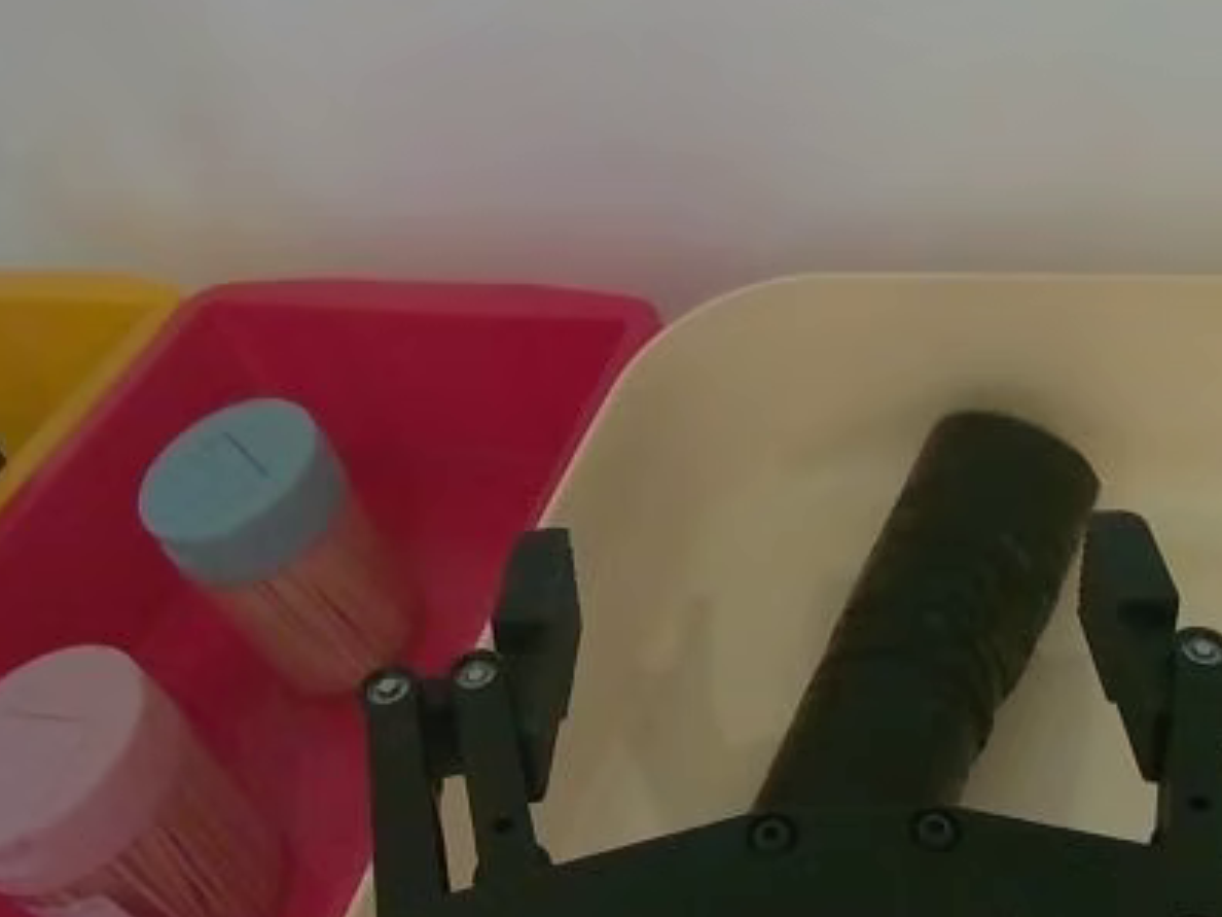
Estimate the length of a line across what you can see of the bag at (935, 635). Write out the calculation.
True span ≈ 4.6 cm
Edge pixels: (849, 594), (1019, 675)
Span in pixels = √((1019 − 849)² + (675 − 594)²) = 188 px
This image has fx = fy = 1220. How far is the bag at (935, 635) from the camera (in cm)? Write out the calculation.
Depth = focal length × true span / span in pixels = 1220 × 4.6 / 188 = 29.9 cm
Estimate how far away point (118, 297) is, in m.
0.437
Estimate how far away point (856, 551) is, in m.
0.365
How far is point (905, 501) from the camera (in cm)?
33.4
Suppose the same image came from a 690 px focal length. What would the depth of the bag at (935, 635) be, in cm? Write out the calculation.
Depth = focal length × true span / span in pixels = 690 × 4.6 / 188 = 16.9 cm
